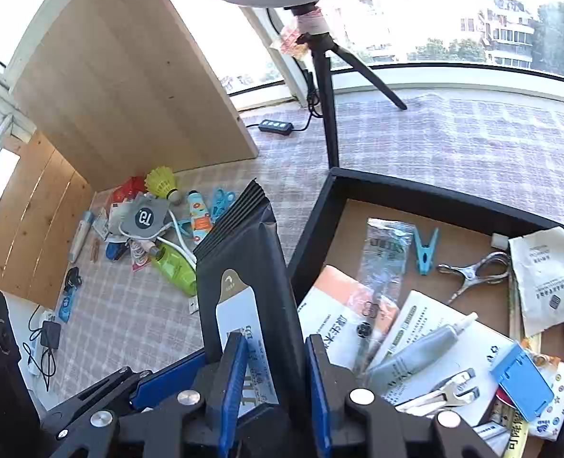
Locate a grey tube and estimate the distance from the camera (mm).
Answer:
(412, 358), 212 mm

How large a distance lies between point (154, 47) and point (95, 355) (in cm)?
54.4

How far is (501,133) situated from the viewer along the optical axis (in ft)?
1.016

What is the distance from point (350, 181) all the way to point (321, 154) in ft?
0.350

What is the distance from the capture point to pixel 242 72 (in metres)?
0.500

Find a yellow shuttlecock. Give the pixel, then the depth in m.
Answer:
(161, 181), 0.500 m

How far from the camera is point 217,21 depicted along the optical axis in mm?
404

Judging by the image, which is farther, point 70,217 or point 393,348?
point 70,217

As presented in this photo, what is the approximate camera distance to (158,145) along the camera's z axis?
1.651 feet

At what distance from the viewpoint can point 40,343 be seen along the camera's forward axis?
50.1 centimetres

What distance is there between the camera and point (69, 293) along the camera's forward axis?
1.867 ft

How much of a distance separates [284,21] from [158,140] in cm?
30.0

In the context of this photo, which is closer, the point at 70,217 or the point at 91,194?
the point at 70,217

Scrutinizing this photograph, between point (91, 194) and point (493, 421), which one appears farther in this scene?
point (91, 194)

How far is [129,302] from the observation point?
45.8cm

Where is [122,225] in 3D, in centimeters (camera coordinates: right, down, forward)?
(-27.4, -1.3, 45.4)

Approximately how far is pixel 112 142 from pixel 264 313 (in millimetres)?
582

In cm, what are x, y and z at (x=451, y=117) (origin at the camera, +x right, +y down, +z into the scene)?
(24.3, -16.8, 35.5)

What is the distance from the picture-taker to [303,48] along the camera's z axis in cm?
31.0

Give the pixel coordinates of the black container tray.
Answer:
(455, 191)
